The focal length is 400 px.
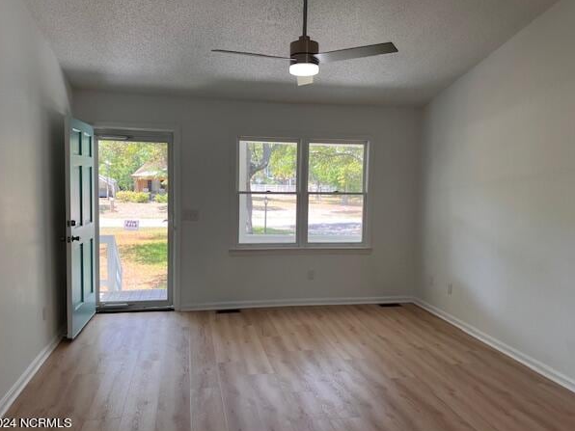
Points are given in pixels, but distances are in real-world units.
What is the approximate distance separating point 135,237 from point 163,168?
86 centimetres

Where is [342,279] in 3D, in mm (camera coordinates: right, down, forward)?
(693, 797, 5078)

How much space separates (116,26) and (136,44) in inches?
10.5

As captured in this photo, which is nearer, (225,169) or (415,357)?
(415,357)

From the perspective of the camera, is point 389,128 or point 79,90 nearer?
point 79,90

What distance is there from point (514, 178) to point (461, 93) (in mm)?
1222

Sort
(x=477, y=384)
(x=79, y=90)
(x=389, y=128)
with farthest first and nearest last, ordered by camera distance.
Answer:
(x=389, y=128) → (x=79, y=90) → (x=477, y=384)

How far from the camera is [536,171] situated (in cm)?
334

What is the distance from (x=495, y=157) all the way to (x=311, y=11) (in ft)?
7.11

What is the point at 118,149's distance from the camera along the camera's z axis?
4525mm

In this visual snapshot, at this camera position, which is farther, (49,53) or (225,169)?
(225,169)

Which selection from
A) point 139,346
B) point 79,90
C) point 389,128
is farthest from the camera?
point 389,128

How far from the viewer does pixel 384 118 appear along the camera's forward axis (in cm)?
504

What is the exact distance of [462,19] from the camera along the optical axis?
3338 millimetres

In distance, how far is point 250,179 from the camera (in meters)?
4.80

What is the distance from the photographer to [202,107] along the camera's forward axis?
4.58 meters

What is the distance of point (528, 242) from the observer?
3437 mm

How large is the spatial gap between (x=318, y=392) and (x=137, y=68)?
131 inches

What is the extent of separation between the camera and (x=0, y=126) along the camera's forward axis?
254 centimetres

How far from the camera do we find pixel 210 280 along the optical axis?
472 centimetres

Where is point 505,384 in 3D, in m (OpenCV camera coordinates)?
(1.63, 1.26, 3.05)

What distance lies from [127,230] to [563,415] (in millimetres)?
4254

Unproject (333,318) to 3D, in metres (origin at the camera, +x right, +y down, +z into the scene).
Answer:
(0.51, 1.15, 4.52)
